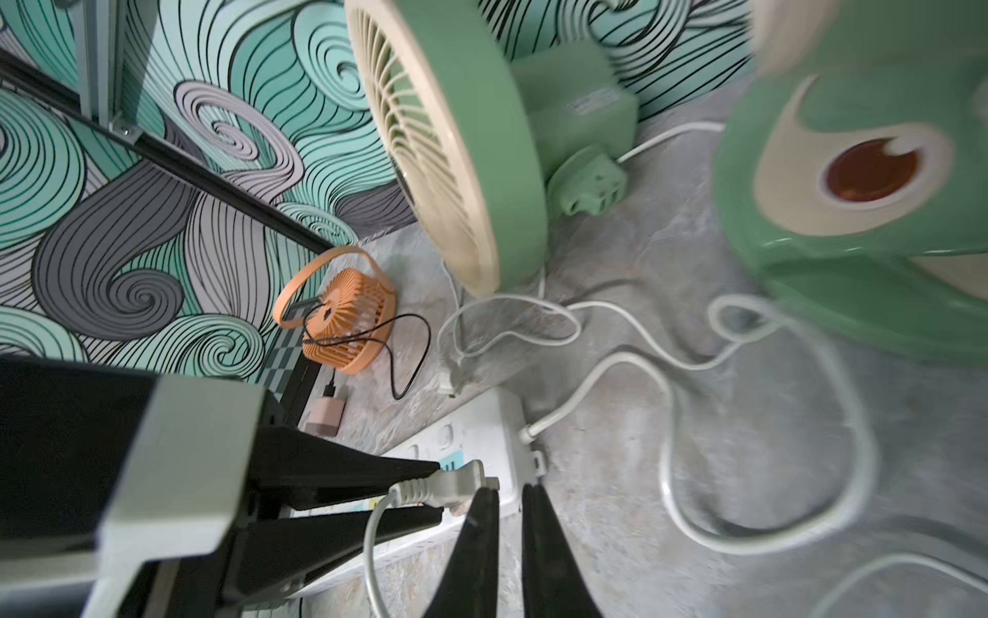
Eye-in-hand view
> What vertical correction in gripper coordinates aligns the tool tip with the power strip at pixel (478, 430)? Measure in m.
down by 0.105
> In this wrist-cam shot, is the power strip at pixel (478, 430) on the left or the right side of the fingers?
left
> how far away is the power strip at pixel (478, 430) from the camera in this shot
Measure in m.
0.257
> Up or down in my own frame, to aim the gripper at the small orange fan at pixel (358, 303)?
down
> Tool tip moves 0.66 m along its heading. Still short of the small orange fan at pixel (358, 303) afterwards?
no
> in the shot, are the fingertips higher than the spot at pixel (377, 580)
yes
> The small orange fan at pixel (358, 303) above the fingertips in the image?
yes
